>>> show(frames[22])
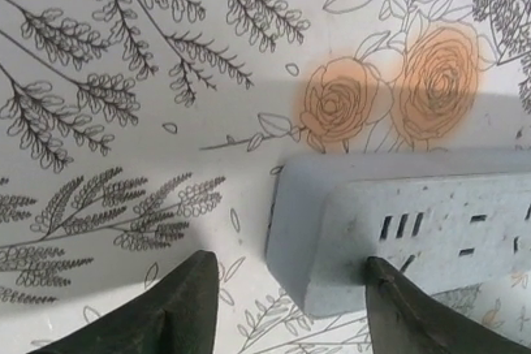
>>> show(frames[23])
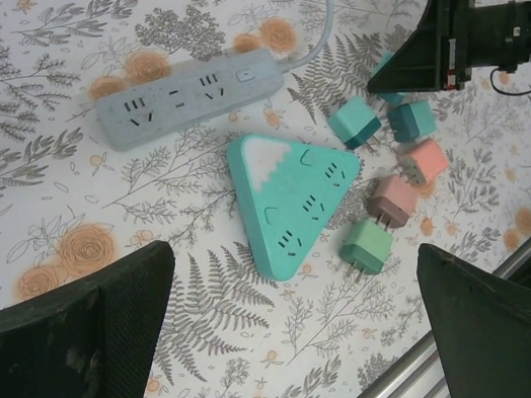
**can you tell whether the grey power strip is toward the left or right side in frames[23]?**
Left

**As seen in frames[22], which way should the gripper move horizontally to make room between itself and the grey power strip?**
Left

